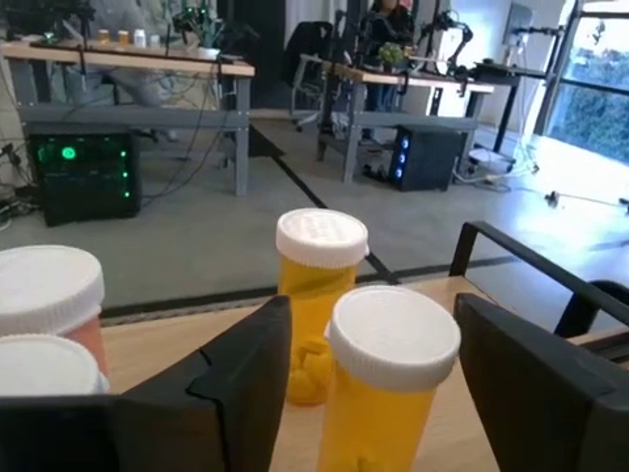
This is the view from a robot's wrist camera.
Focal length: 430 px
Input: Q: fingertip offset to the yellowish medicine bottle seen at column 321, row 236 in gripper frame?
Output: 0.013 metres left, 0.016 metres up, 0.014 metres forward
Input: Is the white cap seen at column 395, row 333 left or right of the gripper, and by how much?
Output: 0.002 metres right
